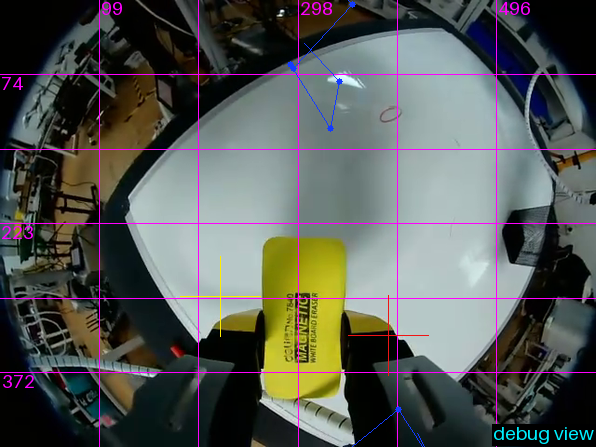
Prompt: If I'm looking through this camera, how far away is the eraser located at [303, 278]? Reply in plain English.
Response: The distance between the lens and the eraser located at [303, 278] is 9.6 cm.

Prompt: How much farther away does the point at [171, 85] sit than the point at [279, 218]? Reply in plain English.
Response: The difference in camera distance, the point at [171, 85] minus the point at [279, 218], is 32.6 cm.

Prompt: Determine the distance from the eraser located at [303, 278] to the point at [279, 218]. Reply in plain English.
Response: The distance from the eraser located at [303, 278] to the point at [279, 218] is 11.4 cm.

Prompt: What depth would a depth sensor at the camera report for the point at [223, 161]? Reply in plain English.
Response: Looking through the camera, the point at [223, 161] is about 20.7 cm away.

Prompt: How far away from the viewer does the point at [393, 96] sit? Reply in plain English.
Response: The range from the camera to the point at [393, 96] is 20.4 cm.

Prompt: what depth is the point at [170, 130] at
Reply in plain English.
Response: Relative to the camera, the point at [170, 130] sits at a depth of 21.5 cm.

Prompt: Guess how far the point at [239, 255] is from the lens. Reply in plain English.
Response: The point at [239, 255] is at a depth of 20.2 cm.

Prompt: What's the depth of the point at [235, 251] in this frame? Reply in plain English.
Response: The camera depth at the point at [235, 251] is 20.3 cm.

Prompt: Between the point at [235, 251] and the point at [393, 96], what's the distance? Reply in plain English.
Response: The 3D distance between the point at [235, 251] and the point at [393, 96] comes to 28.5 cm.

